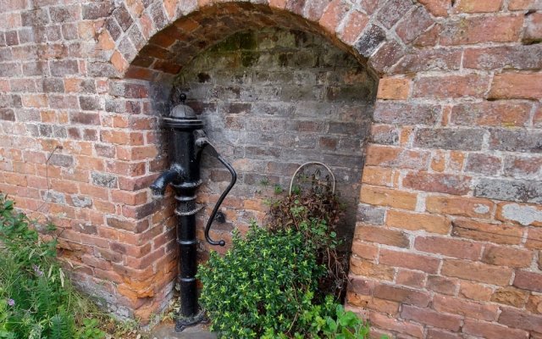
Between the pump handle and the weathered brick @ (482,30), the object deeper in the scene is the pump handle.
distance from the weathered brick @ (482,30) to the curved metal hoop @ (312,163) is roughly 0.79 m
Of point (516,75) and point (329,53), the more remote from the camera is point (329,53).
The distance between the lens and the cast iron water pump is 1.62 m.
